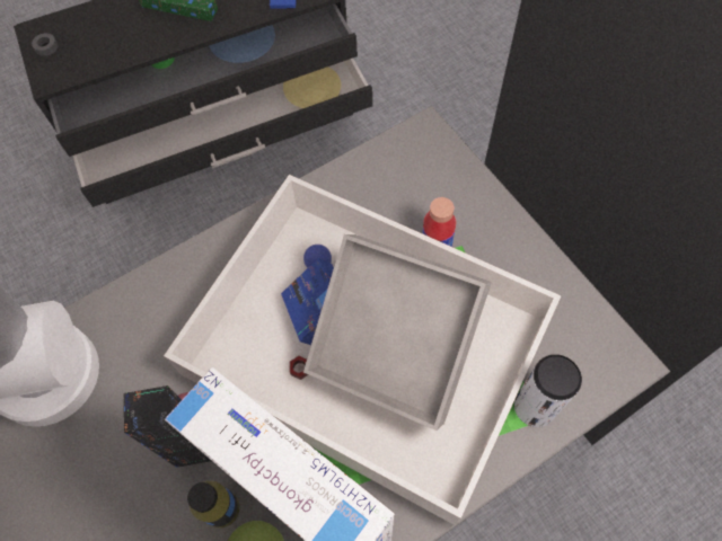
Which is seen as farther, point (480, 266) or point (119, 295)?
point (119, 295)

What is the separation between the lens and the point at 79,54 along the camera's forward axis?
5.521 ft

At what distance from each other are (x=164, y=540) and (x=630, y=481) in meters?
1.23

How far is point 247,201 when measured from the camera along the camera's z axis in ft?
6.69

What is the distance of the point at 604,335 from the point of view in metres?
0.92

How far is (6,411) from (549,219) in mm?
954

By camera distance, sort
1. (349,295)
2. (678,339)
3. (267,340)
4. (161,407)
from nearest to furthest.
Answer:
(161,407) < (349,295) < (267,340) < (678,339)

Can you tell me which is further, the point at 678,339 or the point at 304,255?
the point at 678,339

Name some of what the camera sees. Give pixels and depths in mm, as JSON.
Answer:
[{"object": "ball", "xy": [316, 254], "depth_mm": 935}, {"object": "tray", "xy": [396, 329], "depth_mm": 822}, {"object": "can", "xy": [547, 390], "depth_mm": 748}, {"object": "box", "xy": [153, 426], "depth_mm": 683}]

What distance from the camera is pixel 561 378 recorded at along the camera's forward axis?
0.75 m

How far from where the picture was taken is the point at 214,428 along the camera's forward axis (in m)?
0.58

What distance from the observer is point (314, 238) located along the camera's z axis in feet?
3.25

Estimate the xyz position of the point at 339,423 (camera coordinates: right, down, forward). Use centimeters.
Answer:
(-2.8, 19.5, 87.1)

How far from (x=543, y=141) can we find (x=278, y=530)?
76.7cm

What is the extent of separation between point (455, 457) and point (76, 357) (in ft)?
1.62

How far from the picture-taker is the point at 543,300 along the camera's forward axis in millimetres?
879

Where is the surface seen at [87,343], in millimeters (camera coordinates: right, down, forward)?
(-359, 96, 899)

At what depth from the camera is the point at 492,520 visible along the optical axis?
1624mm
